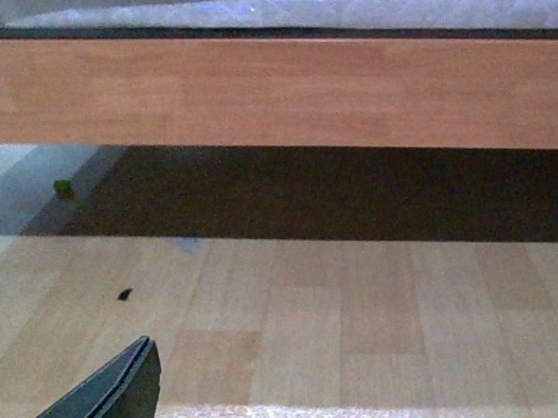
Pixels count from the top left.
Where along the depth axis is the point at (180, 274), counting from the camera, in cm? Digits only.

104.3

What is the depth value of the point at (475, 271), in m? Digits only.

0.992

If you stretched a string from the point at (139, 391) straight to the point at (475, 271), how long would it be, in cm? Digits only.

97.5

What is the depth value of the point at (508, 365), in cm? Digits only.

80.0

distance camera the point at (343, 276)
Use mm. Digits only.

1011

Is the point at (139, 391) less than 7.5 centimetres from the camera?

No.

